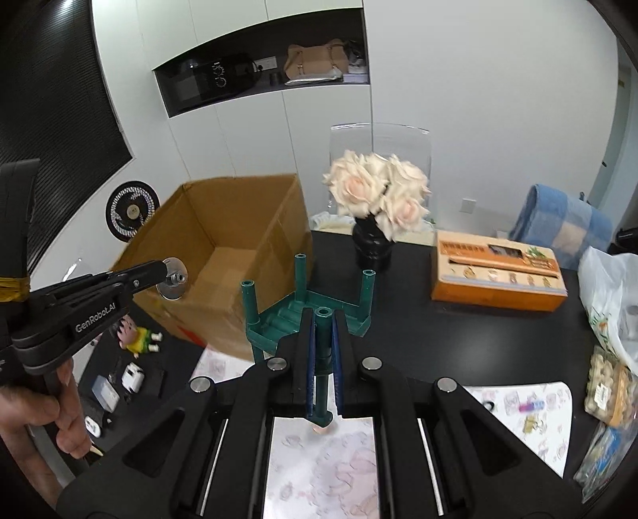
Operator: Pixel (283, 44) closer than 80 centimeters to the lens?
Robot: No.
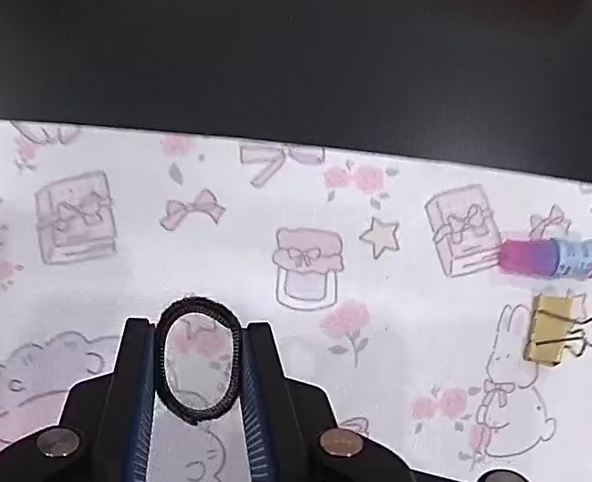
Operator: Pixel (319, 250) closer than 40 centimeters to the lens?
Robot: Yes.
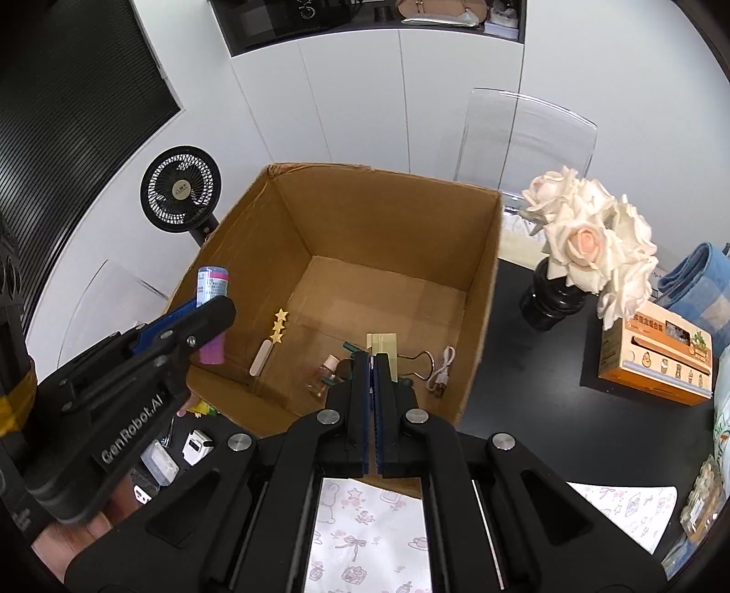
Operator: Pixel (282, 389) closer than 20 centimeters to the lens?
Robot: No.
